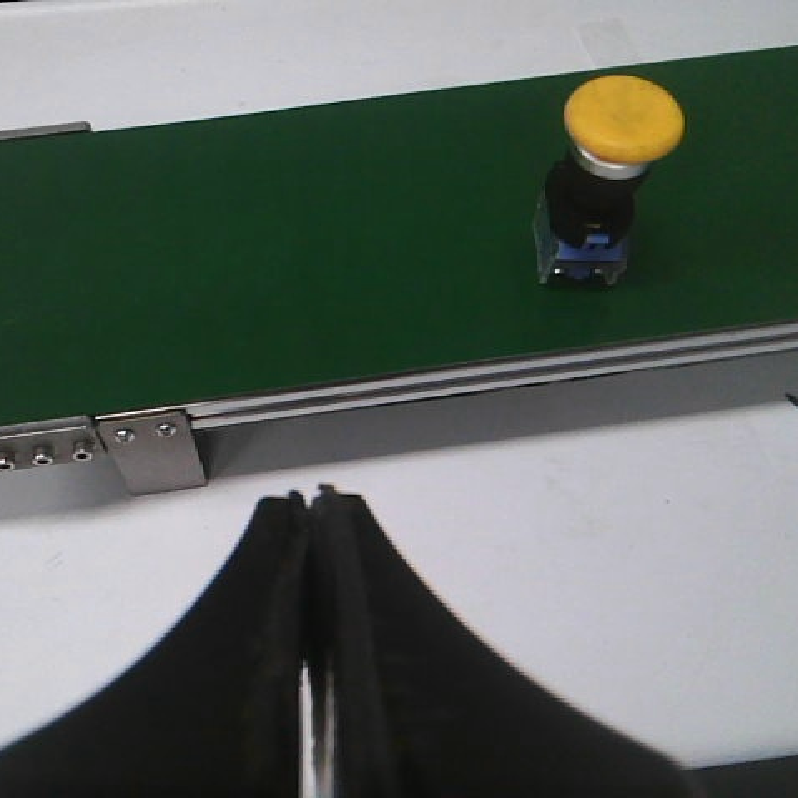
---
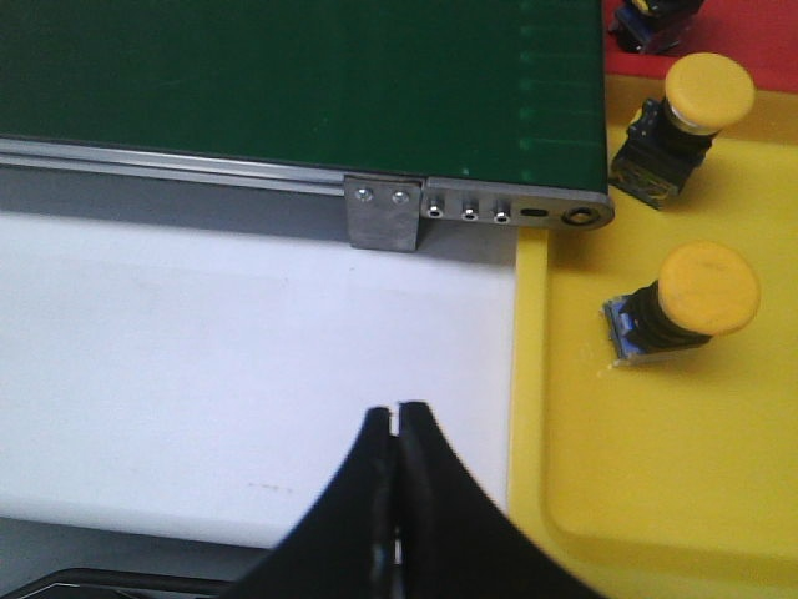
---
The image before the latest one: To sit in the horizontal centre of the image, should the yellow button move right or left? left
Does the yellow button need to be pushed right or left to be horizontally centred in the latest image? left
